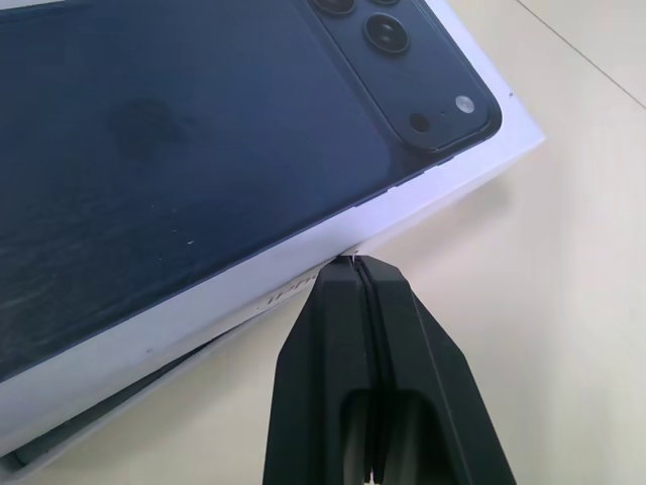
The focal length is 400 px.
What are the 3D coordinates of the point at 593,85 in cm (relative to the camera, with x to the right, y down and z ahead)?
(14.6, -8.4, 20.9)

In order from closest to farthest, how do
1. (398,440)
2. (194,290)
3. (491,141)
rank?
(398,440), (194,290), (491,141)

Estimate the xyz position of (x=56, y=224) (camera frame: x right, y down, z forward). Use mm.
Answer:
(-52, -4, 79)

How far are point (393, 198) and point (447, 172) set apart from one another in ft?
0.066

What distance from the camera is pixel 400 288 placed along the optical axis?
75 millimetres

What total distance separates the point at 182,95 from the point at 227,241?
0.038 m

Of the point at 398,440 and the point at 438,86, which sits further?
the point at 438,86

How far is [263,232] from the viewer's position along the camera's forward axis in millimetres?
89

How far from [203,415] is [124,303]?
4.4 centimetres

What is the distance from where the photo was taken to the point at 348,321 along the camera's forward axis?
0.223 feet

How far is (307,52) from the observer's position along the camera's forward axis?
0.358 ft

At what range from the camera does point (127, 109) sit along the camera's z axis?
0.294 feet

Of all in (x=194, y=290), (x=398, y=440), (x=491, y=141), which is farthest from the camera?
(x=491, y=141)

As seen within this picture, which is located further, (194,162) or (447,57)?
(447,57)

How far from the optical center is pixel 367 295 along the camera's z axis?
0.075 metres

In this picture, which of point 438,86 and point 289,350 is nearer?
point 289,350

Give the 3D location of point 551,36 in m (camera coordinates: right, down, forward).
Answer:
(0.129, -0.113, 0.217)

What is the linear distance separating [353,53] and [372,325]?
0.082 m

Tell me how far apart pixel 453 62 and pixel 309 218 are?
0.075m

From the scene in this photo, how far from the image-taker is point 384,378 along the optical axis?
0.060 metres

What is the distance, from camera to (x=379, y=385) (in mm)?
60

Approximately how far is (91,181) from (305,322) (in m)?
0.054

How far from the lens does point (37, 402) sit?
0.235 ft
